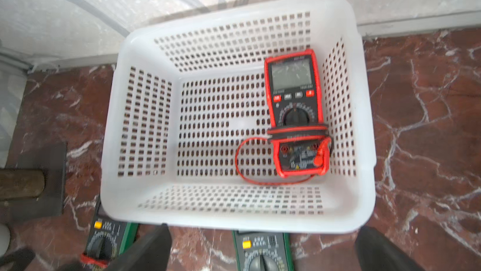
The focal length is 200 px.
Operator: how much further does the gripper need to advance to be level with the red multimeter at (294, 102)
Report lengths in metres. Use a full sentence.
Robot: Depth-wise, along the approach, the red multimeter at (294, 102) lies in front of the fingers by 0.202 m.
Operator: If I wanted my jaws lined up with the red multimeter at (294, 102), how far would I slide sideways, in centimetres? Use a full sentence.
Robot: With respect to the gripper tips, the lateral displacement of the red multimeter at (294, 102) is 4.4 cm right.
